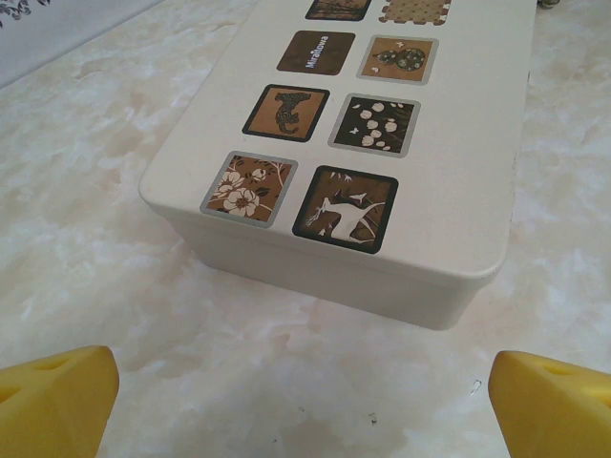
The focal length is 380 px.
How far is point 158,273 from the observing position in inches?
10.48

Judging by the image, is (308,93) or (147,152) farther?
(147,152)

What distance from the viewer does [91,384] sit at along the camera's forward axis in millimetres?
85

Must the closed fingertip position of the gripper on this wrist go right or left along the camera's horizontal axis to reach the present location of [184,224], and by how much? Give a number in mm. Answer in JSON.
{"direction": "left", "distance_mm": 63}

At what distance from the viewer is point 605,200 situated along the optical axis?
9.26 inches

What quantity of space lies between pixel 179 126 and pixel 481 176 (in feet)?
0.53

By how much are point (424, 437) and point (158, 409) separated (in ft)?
0.49

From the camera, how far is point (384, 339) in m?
0.22

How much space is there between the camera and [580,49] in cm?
30.4

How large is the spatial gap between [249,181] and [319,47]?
0.10m

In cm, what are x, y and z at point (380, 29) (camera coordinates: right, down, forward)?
(4.9, -12.2, 22.4)

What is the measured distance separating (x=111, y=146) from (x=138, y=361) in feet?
0.68

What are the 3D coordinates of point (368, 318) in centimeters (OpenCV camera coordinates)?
(4.1, 5.1, 22.5)

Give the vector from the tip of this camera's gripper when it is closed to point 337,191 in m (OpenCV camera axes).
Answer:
(0.017, -0.053, 0.078)

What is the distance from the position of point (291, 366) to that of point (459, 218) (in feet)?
0.42

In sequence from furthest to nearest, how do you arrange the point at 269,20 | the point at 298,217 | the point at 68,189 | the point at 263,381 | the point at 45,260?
the point at 68,189, the point at 45,260, the point at 269,20, the point at 263,381, the point at 298,217

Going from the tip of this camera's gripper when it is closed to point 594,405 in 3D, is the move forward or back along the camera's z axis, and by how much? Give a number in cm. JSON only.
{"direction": "back", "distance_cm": 2.8}

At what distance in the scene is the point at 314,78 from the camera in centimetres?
21.2

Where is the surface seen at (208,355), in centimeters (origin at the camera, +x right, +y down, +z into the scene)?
(-5.6, 7.6, 23.0)

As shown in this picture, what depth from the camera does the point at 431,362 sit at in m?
0.21

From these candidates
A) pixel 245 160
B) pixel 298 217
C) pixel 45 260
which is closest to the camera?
pixel 298 217

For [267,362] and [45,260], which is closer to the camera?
[267,362]

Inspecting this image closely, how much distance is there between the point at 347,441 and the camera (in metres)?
0.19

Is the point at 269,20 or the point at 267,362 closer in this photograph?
the point at 267,362

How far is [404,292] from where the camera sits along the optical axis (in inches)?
7.01

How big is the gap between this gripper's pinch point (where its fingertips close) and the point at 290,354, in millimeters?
134

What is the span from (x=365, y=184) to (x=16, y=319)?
267mm
